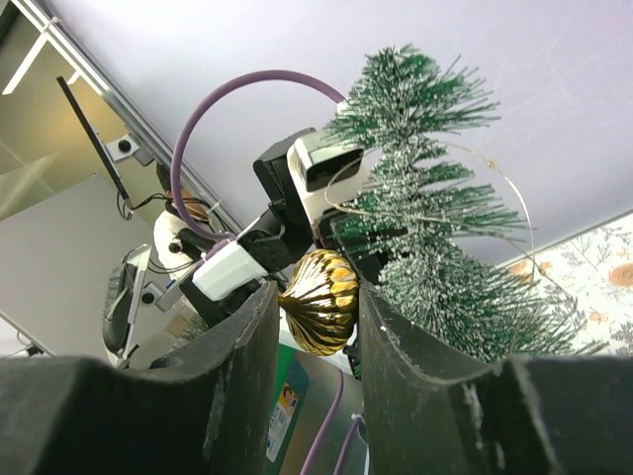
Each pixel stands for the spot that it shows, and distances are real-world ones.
distance from pixel <460, 352> to pixel <513, 188>: 67.9 centimetres
pixel <349, 31> ↔ pixel <100, 249> distance: 221.0 centimetres
range pixel <554, 279> to pixel <96, 349>: 217.2 centimetres
